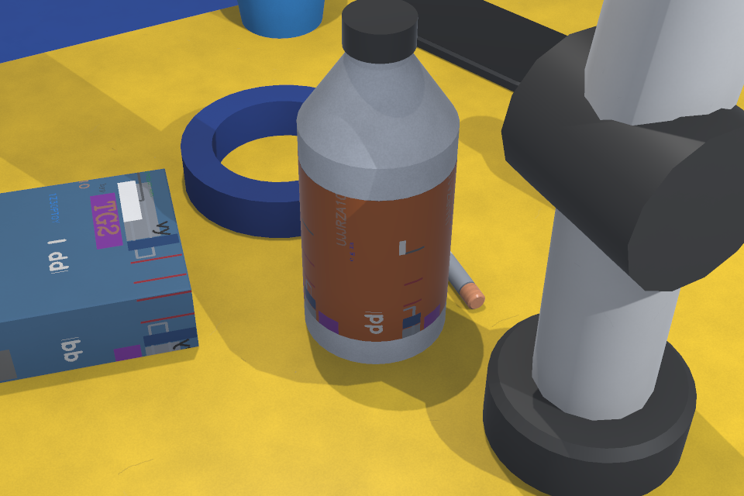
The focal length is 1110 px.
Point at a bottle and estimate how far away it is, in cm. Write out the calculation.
Position in the image: (377, 192)
Edge pixels: (299, 182), (455, 182)
Size in the image = 455 − 299 = 156 px
Actual size ≈ 6.6 cm
Distance from the camera = focal length × actual size ÷ size in the image = 1110 × 6.6 ÷ 156 = 47.0 cm
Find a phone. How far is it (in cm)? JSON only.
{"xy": [483, 38], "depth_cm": 72.5}
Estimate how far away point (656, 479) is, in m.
0.456
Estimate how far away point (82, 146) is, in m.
0.645
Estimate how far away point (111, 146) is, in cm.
64.5
